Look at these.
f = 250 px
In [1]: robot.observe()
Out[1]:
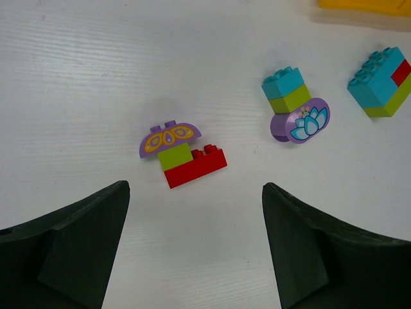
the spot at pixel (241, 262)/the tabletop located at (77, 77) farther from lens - the spot at pixel (241, 262)
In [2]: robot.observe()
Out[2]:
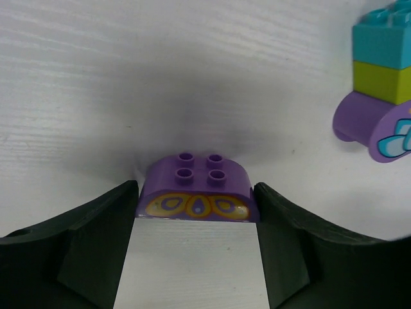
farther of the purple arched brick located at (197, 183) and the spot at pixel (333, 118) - the spot at pixel (333, 118)
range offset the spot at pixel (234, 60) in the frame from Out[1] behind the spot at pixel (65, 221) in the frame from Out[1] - 7.6 inches
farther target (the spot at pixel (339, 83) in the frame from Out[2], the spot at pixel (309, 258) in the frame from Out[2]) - the spot at pixel (339, 83) in the frame from Out[2]
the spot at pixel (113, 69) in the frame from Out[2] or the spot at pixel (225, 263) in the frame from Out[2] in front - the spot at pixel (113, 69) in the frame from Out[2]
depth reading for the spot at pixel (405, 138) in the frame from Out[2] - 5.6 inches
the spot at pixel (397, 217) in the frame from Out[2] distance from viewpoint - 9.3 inches
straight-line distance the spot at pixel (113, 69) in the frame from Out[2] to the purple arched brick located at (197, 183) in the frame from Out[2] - 2.6 inches
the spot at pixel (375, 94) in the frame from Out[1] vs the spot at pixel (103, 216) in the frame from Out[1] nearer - the spot at pixel (103, 216) in the frame from Out[1]
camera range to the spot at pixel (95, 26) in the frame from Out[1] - 9.4 inches
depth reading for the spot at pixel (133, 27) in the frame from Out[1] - 9.8 inches
